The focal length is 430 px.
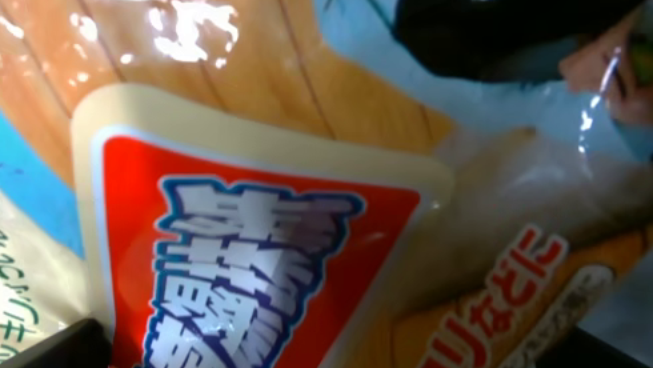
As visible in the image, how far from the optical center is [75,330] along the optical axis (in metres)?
0.085

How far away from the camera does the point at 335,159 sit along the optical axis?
76 mm

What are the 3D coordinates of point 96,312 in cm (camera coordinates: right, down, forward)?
(-4.8, 2.7, 8.8)

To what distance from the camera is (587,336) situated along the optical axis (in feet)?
0.264

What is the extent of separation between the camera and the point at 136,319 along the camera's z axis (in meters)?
0.085

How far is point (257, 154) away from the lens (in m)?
0.076

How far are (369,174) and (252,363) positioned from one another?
4.3 cm

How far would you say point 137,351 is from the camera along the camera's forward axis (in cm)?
8.7

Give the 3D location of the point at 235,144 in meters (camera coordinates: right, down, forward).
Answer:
(-0.016, -0.007, 0.076)

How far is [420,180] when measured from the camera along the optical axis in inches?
2.96

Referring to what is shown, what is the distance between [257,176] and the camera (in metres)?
0.076

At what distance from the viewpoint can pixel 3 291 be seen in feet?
0.302

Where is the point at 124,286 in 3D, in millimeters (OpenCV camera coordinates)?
(-40, 20, 84)
